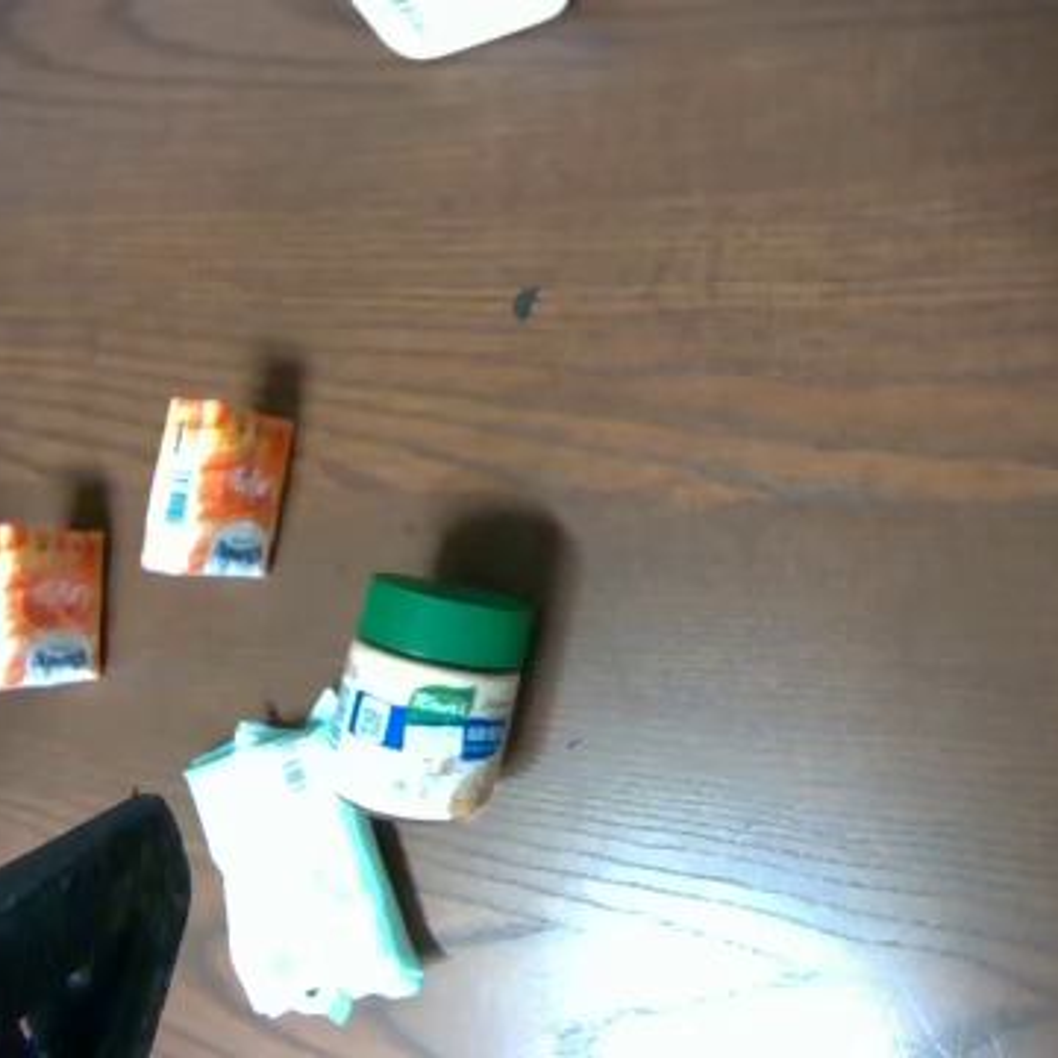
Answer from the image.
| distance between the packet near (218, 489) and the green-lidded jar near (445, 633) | 5.3 inches. |
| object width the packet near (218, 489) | 2.1 inches. |
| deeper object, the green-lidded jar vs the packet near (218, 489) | The packet. |
